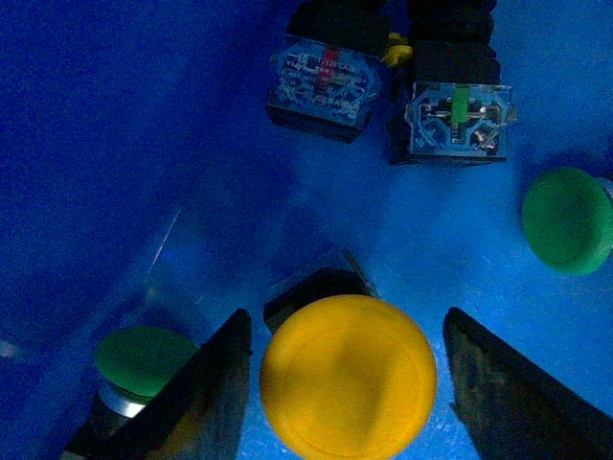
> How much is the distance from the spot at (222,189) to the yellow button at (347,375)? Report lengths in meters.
0.096 meters
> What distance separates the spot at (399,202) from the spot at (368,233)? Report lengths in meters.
0.018 meters
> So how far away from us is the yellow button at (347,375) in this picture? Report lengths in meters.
0.077 meters
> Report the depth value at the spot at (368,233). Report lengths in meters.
0.154 meters
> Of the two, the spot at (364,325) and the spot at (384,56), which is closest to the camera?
the spot at (364,325)
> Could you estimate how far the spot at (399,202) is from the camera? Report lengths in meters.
0.155 meters
